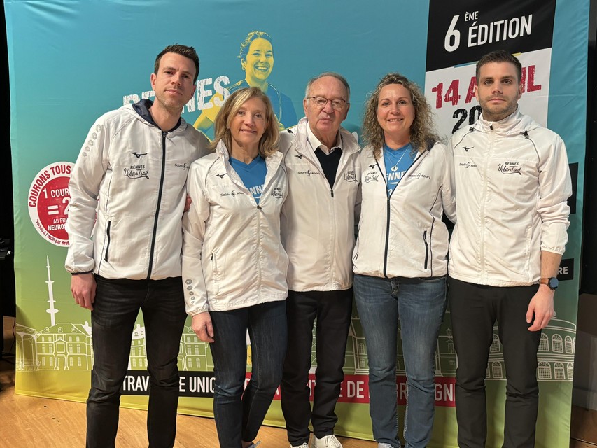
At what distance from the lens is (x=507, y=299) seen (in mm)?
1933

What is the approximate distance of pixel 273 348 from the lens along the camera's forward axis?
78.3 inches

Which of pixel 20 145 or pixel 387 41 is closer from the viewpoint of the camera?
pixel 387 41

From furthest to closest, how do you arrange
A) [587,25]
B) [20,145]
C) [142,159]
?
[20,145], [587,25], [142,159]

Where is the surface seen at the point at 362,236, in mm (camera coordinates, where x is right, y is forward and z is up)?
(279, 2092, -57)

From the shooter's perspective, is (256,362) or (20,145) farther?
(20,145)

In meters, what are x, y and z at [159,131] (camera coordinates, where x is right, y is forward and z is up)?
(-0.55, 1.91, 0.36)

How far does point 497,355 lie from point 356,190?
1153 millimetres

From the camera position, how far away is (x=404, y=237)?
6.55 feet

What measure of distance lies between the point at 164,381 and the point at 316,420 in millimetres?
760

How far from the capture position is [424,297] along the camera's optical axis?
6.58ft

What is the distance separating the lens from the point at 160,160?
1897mm

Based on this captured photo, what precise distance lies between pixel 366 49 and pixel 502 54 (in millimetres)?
775

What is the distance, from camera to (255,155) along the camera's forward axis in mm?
2001

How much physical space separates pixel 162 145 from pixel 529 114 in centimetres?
172

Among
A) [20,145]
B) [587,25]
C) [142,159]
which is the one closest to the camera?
[142,159]

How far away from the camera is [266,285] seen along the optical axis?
6.32 ft

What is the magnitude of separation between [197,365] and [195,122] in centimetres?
140

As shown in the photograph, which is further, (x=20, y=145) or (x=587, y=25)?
(x=20, y=145)

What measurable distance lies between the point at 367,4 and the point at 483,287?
1544 mm

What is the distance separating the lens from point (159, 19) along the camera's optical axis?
2.72 meters

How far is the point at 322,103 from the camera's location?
2.07 meters

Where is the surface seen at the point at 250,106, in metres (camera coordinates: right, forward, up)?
(-0.19, 1.89, 0.46)
